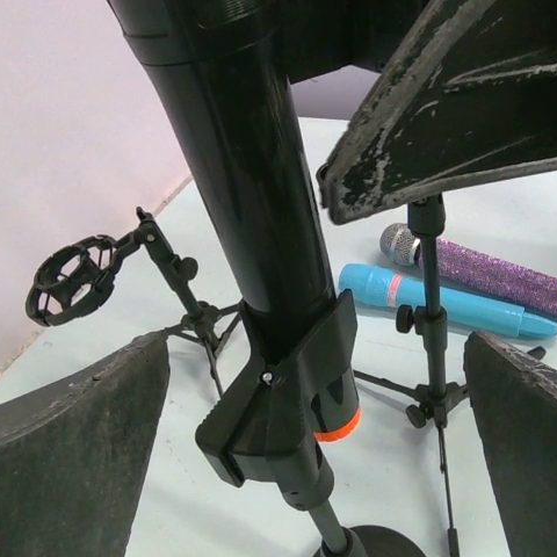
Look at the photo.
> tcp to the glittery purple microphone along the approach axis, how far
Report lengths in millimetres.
263 mm.
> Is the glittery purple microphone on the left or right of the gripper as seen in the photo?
Right.
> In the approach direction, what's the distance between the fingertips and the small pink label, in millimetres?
277 mm.
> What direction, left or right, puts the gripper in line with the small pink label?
Right.
